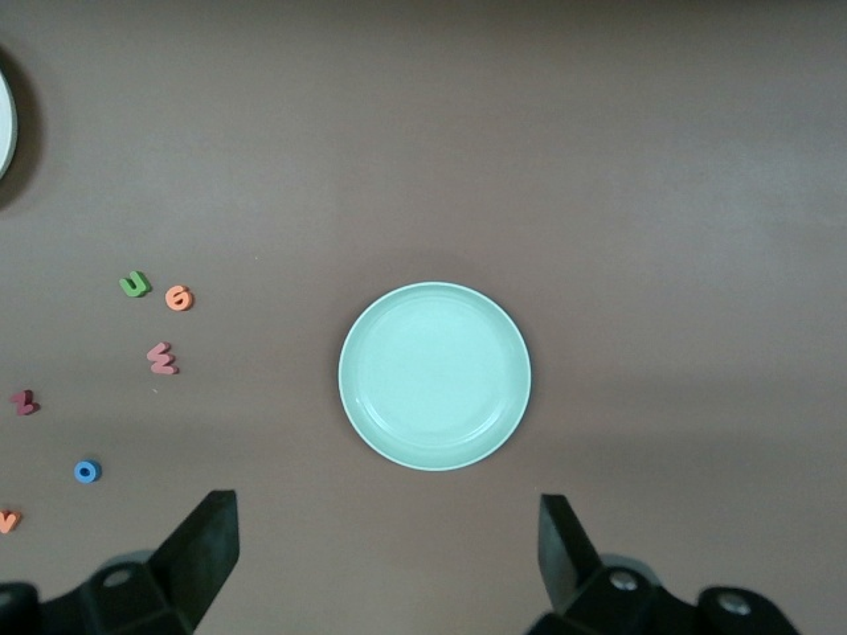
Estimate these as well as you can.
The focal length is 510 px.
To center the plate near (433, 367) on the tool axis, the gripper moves 2.1 cm right and 3.5 cm down.
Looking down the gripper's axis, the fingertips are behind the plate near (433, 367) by 37.9 cm.
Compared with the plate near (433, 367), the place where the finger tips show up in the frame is lower.
